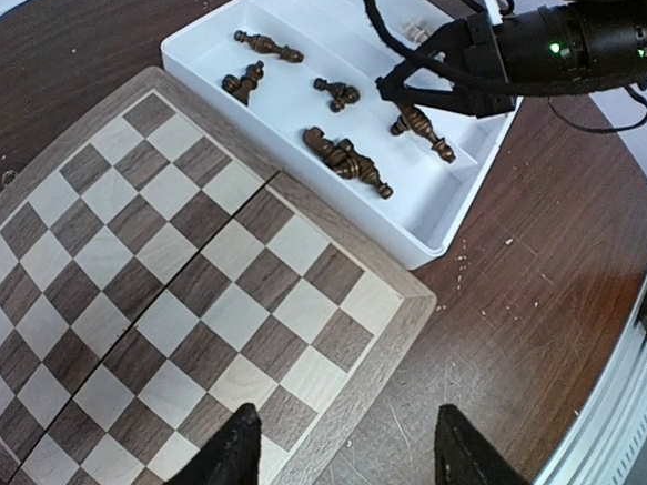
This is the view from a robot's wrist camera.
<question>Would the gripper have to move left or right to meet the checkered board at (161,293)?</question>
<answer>Left.</answer>
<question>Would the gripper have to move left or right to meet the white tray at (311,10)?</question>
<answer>Left.</answer>
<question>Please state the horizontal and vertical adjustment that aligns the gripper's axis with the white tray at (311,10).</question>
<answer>Left 4.1 centimetres; up 15.5 centimetres.</answer>
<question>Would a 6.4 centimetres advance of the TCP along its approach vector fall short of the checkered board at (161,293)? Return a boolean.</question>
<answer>True</answer>
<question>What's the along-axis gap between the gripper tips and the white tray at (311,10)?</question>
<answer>35.7 centimetres.</answer>
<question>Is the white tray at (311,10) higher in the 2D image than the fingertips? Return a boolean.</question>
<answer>True.</answer>
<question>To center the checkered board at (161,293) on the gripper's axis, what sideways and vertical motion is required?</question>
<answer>Left 11.1 centimetres; down 3.1 centimetres.</answer>
